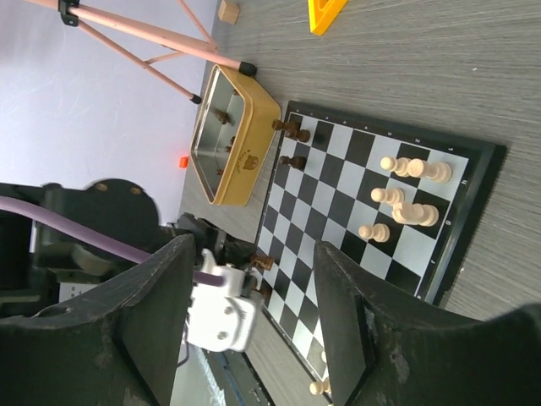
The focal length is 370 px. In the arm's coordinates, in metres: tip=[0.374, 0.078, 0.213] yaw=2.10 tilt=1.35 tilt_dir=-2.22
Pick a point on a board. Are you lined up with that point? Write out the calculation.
Board: at (320, 206)
Where the gripper would land if it went straight down: (507, 265)
Offset right in the picture ≈ -0.175 m
Offset up in the picture ≈ 0.075 m
Picture right, in the arm's axes = (cos(yaw), sin(yaw)) = (cos(2.10), sin(2.10)) = (-0.505, 0.863)
Picture up, in the arm's axes = (-sin(yaw), cos(yaw)) = (-0.863, -0.505)
Move = offset right · picture right + offset up · picture up = -0.175 · (-0.505, 0.863) + 0.075 · (-0.863, -0.505) = (0.024, -0.189) m
Target = tip + move = (0.374, 0.078) + (0.024, -0.189) = (0.398, -0.111) m
Distance to move = √(0.024² + (-0.189)²) = 0.191 m
Lined up (within 0.02 m)? 0.191 ≥ 0.02, so no
